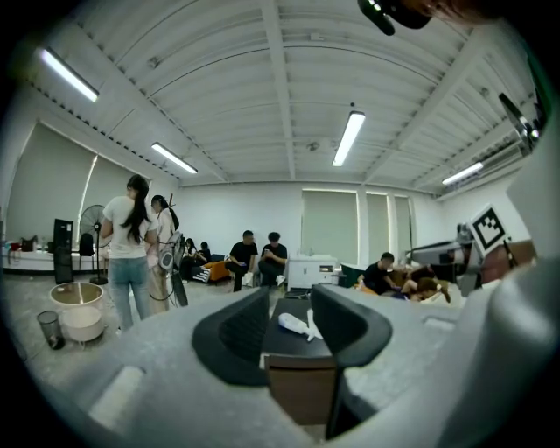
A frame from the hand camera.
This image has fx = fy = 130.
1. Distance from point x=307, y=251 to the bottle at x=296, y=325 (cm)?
roughly 277.9 cm
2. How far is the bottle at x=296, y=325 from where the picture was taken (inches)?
roughly 18.1 in
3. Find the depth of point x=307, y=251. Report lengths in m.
roughly 3.177 m
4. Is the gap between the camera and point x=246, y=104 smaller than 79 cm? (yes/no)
no
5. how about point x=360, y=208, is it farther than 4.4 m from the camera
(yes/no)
no
